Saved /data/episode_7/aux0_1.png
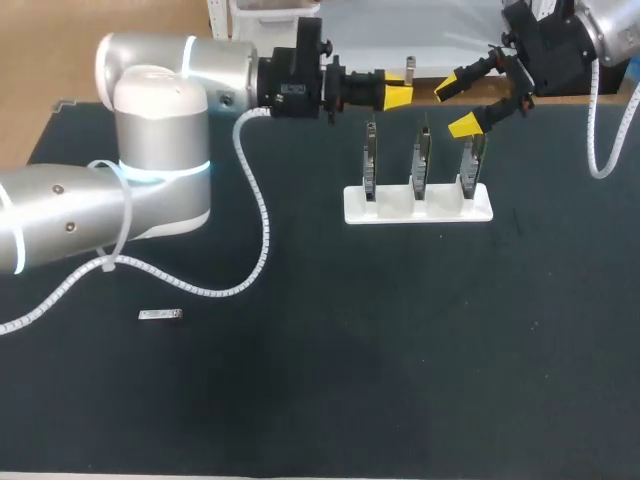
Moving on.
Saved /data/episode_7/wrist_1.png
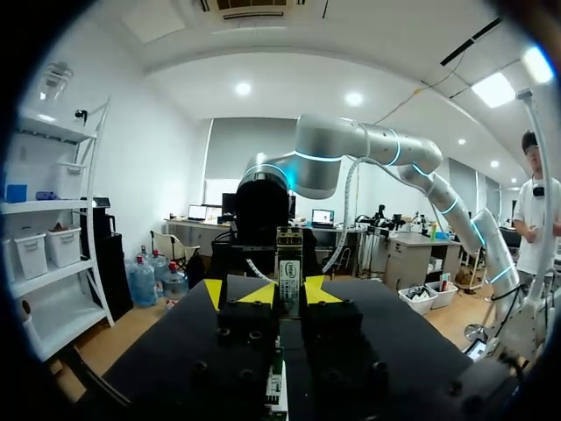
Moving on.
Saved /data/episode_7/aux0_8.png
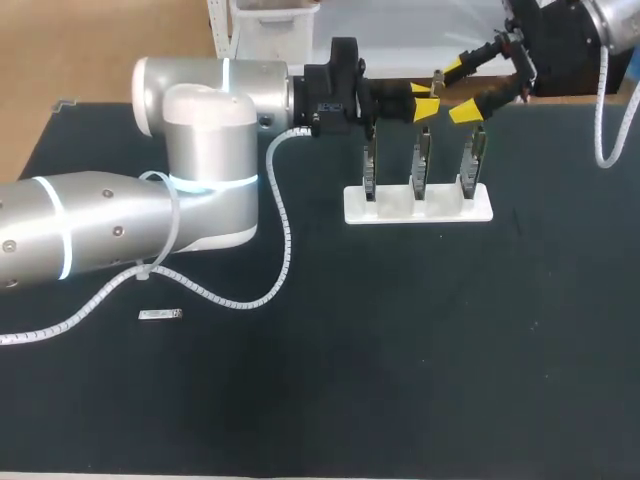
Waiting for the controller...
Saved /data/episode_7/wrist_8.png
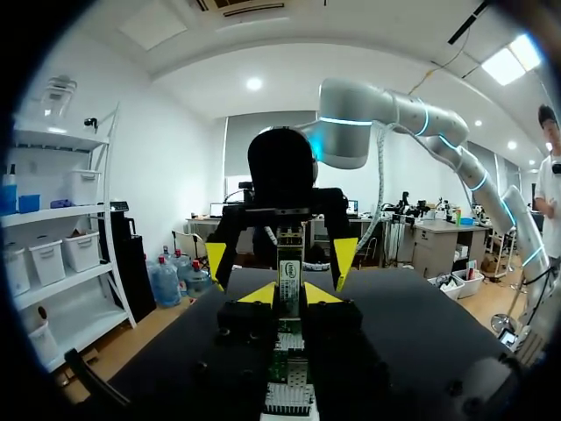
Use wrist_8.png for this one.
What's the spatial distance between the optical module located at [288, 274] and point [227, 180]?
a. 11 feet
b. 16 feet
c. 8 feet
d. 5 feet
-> a
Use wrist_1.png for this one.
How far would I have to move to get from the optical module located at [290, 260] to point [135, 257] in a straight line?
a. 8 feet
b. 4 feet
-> a
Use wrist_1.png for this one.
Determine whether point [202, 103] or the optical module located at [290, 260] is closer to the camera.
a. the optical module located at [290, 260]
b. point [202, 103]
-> a
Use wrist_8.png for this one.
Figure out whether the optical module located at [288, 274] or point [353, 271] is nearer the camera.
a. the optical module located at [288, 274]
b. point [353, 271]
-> a
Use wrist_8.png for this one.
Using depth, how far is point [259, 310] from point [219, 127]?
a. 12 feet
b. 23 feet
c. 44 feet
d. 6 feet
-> a
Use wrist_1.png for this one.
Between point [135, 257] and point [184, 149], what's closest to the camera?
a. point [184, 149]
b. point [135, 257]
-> b
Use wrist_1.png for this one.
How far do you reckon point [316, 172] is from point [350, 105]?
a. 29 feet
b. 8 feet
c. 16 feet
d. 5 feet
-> b
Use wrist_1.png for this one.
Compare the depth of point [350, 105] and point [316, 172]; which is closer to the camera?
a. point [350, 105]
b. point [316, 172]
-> b
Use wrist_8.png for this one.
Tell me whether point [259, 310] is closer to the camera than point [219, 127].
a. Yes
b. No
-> a
